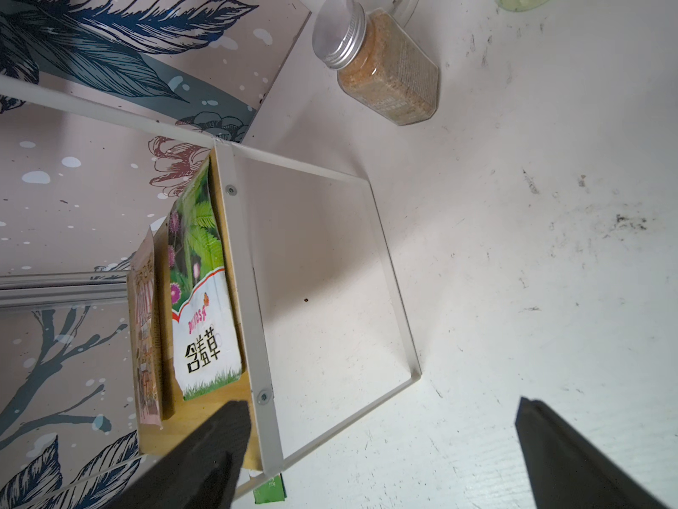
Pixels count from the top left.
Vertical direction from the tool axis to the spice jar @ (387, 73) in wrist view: up
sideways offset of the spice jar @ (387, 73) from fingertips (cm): right: 0.2
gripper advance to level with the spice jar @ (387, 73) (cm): 18.6
